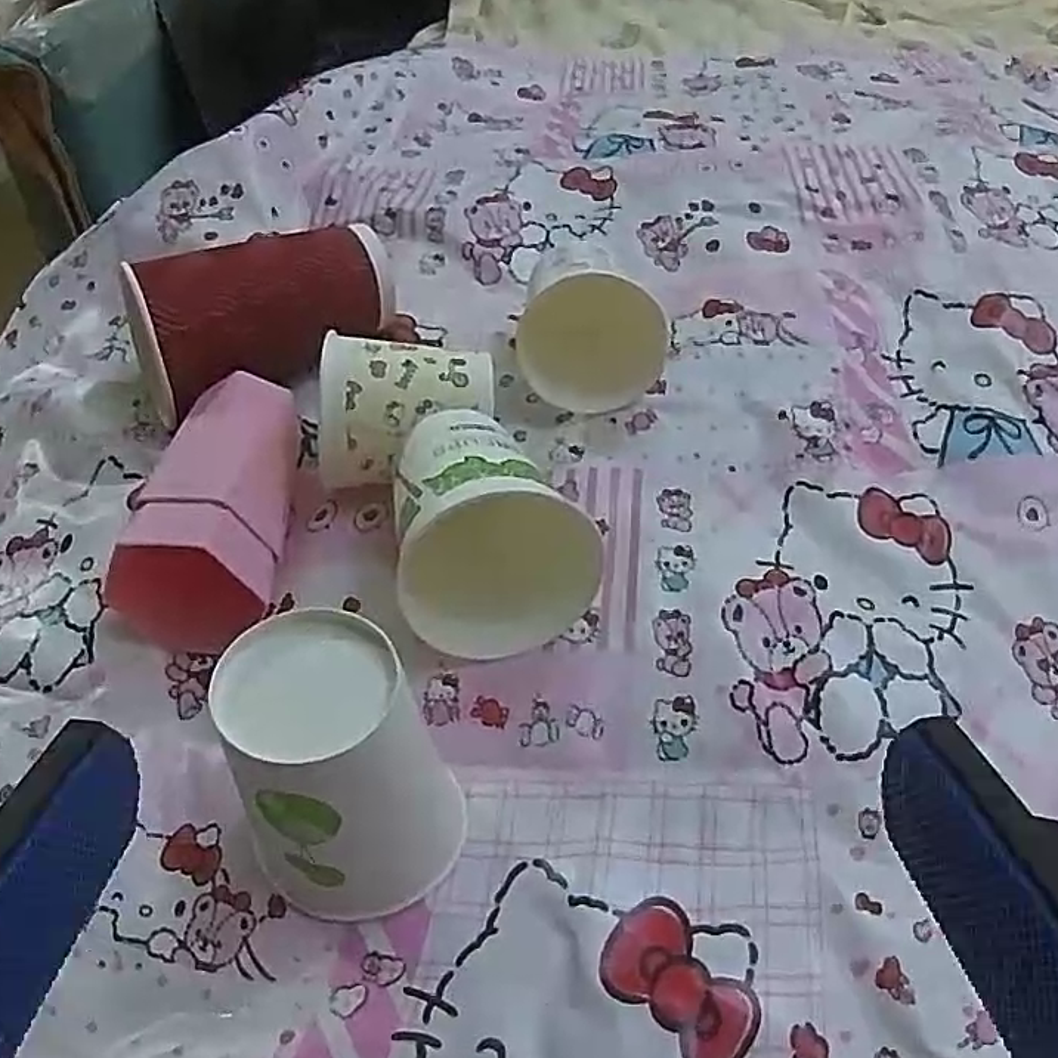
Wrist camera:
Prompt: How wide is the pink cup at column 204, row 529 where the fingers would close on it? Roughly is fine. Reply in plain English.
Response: About 0.06 m.

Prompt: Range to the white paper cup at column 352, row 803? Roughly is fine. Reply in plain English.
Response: Roughly 0.22 m from the viewpoint.

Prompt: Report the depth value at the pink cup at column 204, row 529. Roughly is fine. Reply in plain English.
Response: Estimated at 0.32 m.

